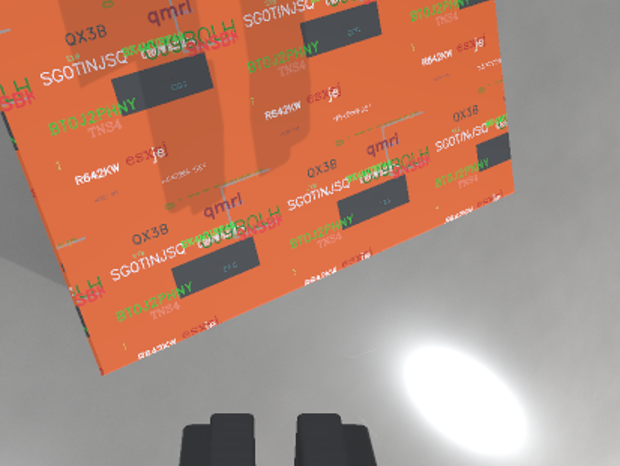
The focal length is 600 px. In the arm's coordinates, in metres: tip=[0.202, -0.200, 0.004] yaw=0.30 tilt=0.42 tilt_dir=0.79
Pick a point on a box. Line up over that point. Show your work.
Box: at (237, 89)
Where the gripper would land: (158, 272)
Gap right in the picture ≈ 0.007 m
Gap up in the picture ≈ 0.070 m
Picture right, in the arm's axes = (cos(yaw), sin(yaw)) = (cos(0.30), sin(0.30)) = (0.955, 0.296)
Picture up, in the arm's axes = (-sin(yaw), cos(yaw)) = (-0.296, 0.955)
Move = gap right * picture right + gap up * picture up = 0.007 * (0.955, 0.296) + 0.070 * (-0.296, 0.955) = (-0.014, 0.069) m
Target = tip + move = (0.202, -0.200) + (-0.014, 0.069) = (0.188, -0.131) m
Length of the move = sqrt((-0.014)^2 + 0.069^2) = 0.070 m
Already lined up (within 0.02 m)? 0.070 >= 0.02, so no
